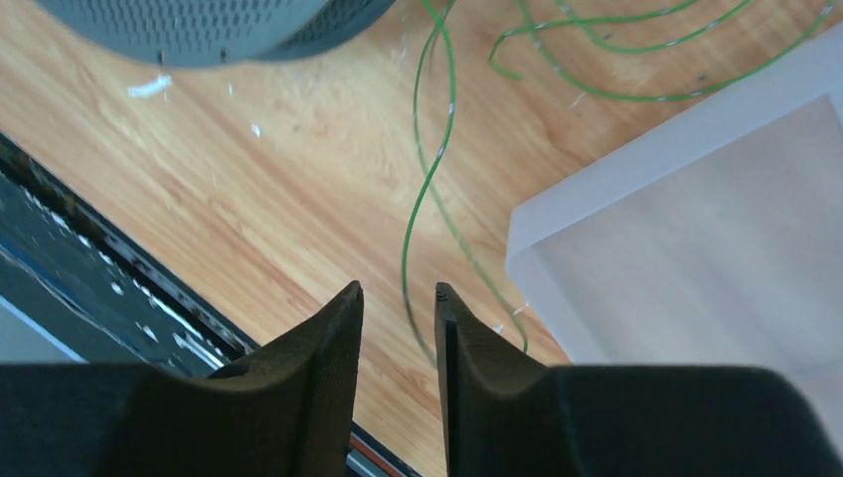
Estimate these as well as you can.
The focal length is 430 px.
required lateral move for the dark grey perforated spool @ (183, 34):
Left.
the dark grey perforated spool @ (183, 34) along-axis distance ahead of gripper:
9 cm.
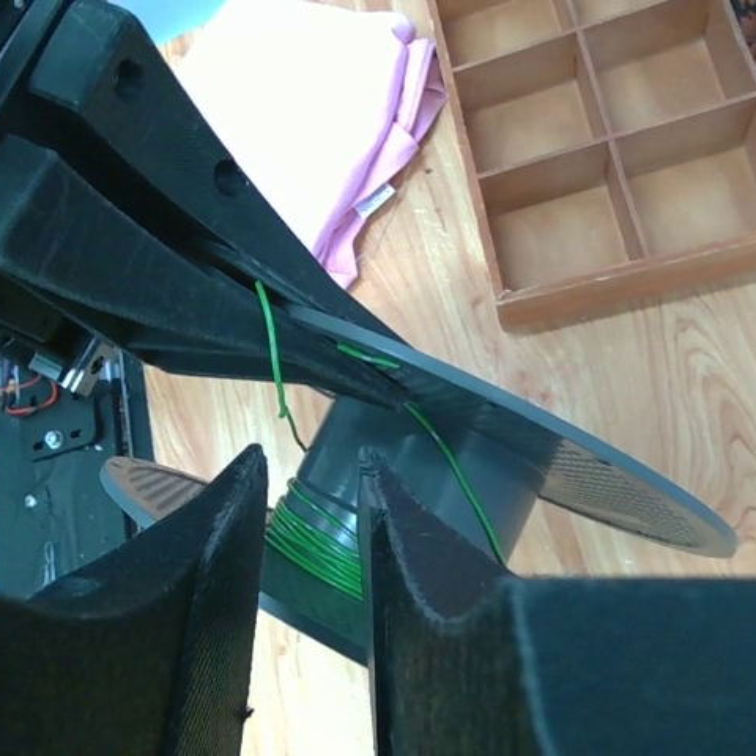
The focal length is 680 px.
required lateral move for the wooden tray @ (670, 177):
Right.
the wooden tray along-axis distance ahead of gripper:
30 cm.
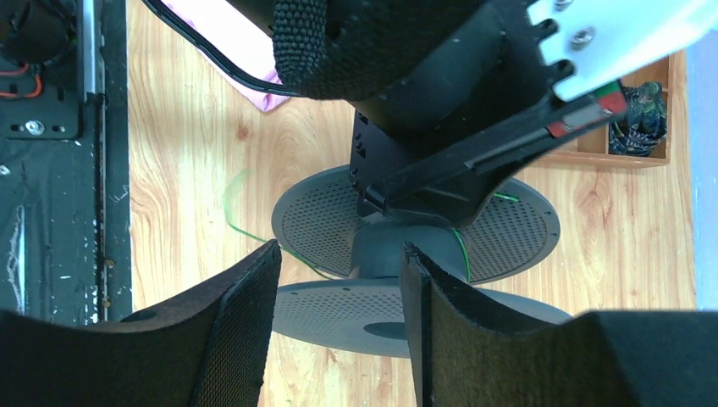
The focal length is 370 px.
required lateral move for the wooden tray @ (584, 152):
Right.
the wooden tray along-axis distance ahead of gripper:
23 cm.
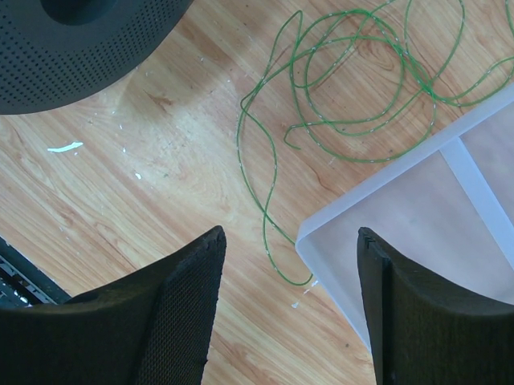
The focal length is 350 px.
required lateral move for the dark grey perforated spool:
Left.
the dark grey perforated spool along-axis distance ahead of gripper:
12 cm.
